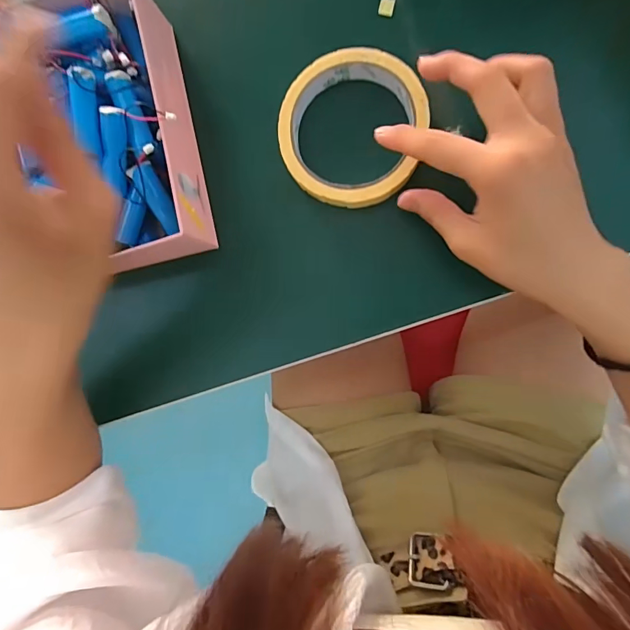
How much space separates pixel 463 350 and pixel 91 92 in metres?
0.432

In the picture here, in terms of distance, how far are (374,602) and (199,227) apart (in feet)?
0.933

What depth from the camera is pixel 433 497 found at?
365 millimetres

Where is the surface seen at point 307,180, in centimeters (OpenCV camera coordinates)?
(-0.5, -8.6, 26.9)

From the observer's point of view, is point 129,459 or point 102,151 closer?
point 102,151

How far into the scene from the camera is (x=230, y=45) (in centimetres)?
28.4

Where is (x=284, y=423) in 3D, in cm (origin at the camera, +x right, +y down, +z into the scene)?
(-3.2, 11.4, 44.8)

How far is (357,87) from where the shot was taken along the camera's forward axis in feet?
0.934

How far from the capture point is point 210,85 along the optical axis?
0.287 meters

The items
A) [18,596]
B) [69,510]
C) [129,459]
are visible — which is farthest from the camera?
[129,459]

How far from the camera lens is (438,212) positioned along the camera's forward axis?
24.6cm

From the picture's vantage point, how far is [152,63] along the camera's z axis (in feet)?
0.801

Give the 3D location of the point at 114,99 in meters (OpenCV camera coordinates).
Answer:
(-0.118, -0.127, 0.247)

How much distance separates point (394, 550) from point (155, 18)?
0.416 meters

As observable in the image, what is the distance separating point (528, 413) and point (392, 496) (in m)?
0.159

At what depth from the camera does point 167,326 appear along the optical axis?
319 mm

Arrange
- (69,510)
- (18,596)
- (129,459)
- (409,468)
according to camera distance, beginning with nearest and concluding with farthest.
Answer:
1. (18,596)
2. (69,510)
3. (409,468)
4. (129,459)

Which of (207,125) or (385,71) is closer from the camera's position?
(385,71)

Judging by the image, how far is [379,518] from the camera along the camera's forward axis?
372 mm

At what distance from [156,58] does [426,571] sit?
388 mm

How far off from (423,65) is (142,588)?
13.48 inches

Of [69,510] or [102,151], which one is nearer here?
[102,151]

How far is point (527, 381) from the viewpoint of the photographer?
0.424m
